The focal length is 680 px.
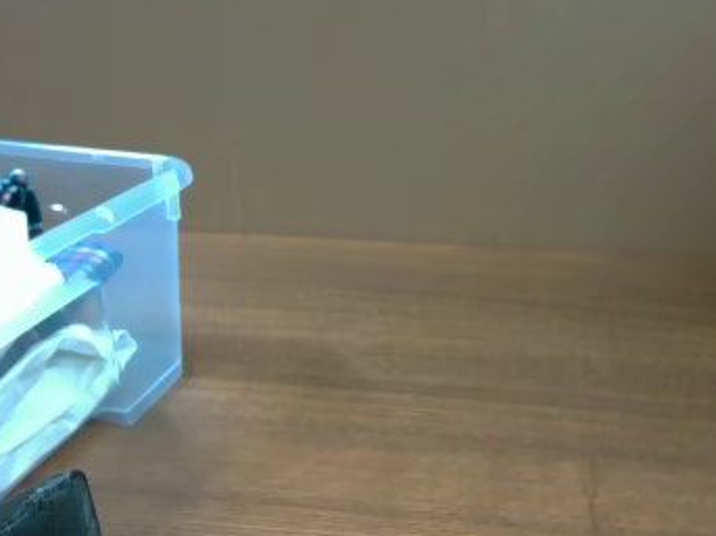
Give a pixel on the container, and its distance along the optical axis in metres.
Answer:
[142,201], 0.379 metres

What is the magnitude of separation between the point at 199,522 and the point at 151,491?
1.46 inches

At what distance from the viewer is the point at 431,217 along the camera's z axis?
0.622m

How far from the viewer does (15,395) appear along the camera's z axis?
0.356m

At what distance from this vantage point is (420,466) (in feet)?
1.219

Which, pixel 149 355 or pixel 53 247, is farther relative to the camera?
pixel 149 355

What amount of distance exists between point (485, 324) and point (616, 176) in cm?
19.4

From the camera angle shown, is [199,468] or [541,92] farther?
[541,92]

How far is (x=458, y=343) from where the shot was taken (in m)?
0.480

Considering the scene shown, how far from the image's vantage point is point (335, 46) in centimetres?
56.2

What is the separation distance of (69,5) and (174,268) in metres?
0.298

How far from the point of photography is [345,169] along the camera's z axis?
0.613m

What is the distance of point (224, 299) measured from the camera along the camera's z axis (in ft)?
1.794

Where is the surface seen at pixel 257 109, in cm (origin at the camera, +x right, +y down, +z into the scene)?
(-8.4, -13.8, 59.9)

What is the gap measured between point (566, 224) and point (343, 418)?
30.6 cm

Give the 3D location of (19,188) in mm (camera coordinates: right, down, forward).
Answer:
(-194, -46, 417)

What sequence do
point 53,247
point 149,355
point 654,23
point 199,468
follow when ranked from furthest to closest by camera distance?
point 654,23
point 149,355
point 199,468
point 53,247

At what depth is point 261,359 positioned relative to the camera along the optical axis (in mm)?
470
